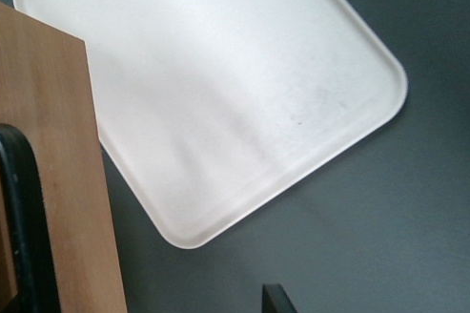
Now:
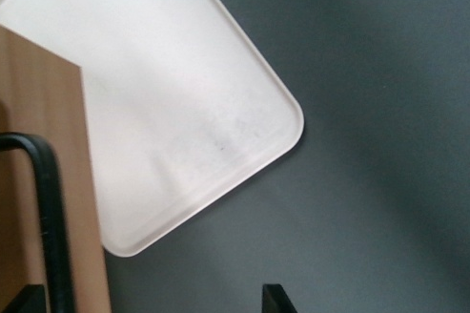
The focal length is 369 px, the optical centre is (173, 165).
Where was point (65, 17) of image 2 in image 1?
out of view
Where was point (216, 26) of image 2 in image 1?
out of view
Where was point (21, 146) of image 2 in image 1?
moved
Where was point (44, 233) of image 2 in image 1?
moved
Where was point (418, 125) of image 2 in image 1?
out of view
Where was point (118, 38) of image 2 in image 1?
[171, 0]
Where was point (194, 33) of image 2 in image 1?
out of view
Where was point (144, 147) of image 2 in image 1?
[205, 125]
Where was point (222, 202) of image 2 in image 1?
[301, 186]
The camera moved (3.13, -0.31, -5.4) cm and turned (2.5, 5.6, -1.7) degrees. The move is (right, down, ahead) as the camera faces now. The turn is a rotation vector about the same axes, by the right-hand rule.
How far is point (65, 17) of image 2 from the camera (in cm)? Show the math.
In image 1: out of view, so can't triangulate
Depth by eye ~ 45.7 cm
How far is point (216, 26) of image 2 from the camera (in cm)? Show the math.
In image 1: out of view, so can't triangulate
Depth by eye ~ 40.3 cm
